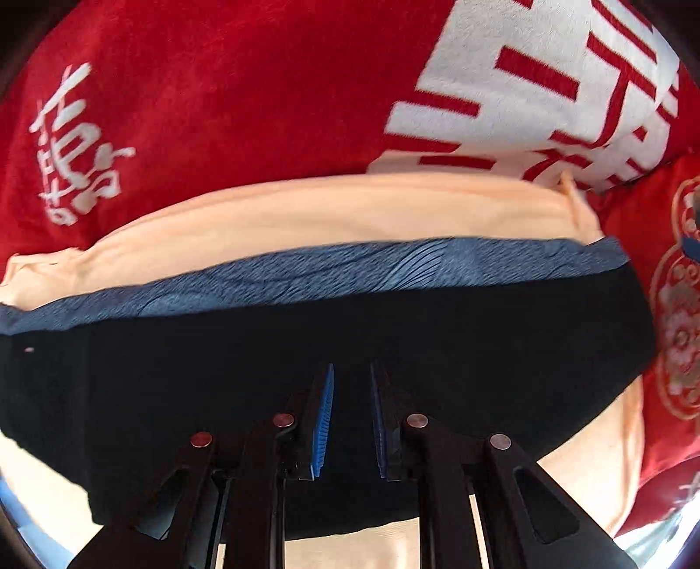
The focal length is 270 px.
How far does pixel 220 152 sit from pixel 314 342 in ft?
0.407

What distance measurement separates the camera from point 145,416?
0.105 meters

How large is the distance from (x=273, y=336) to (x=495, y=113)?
0.609 feet

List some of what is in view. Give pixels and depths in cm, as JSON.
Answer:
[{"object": "peach sheet", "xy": [306, 210], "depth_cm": 15.5}]

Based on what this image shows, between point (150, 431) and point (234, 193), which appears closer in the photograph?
point (150, 431)

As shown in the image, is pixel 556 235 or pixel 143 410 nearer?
pixel 143 410

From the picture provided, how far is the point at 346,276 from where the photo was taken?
0.510 feet

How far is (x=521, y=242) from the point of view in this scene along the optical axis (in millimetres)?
172

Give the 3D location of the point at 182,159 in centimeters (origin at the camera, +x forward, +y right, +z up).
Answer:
(12.3, -10.2, 8.3)

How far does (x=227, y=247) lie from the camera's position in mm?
148

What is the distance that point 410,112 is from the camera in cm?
12.1

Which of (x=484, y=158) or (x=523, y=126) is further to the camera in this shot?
(x=484, y=158)

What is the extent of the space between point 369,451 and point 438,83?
0.186 metres

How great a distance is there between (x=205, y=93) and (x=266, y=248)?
0.096m

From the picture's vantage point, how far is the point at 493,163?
6.46 inches

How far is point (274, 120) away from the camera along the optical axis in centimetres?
11.6

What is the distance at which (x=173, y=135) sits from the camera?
0.103 meters

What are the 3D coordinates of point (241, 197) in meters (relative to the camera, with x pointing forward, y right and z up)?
(0.153, -0.070, 0.064)
